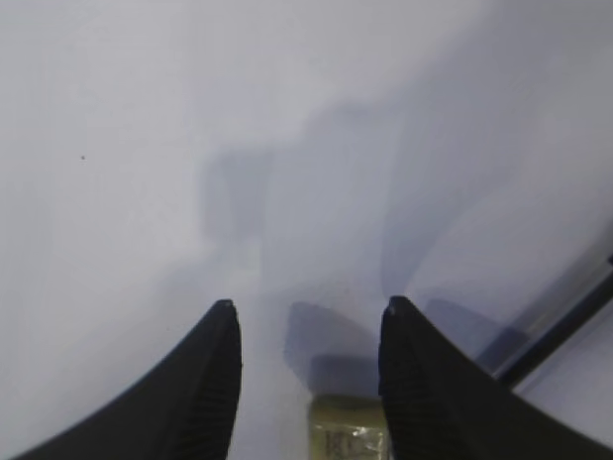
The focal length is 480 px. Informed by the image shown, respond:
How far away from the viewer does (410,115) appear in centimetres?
12.3

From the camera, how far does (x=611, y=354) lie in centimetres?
12.8

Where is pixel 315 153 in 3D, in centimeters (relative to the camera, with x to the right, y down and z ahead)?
(0.2, -2.1, 13.0)

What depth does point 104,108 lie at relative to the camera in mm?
138

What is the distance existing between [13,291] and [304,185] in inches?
4.03

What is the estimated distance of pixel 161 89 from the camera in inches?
5.24

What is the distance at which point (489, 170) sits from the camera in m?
0.122

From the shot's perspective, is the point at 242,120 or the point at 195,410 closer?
the point at 195,410

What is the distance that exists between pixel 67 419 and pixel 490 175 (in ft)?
0.510

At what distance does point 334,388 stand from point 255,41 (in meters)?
0.100

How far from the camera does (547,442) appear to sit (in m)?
0.064

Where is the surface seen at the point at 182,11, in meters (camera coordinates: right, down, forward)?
(-0.032, -0.057, 0.126)

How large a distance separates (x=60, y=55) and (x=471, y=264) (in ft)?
0.415

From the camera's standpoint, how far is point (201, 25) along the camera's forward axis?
0.126 metres

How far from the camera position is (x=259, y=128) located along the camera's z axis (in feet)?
0.429

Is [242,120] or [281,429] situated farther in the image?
[281,429]

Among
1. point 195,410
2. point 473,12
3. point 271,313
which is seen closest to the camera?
point 195,410

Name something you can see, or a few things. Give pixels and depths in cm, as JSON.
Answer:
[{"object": "pen", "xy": [576, 313], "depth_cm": 12.7}, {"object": "eraser", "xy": [350, 437], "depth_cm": 13.6}]
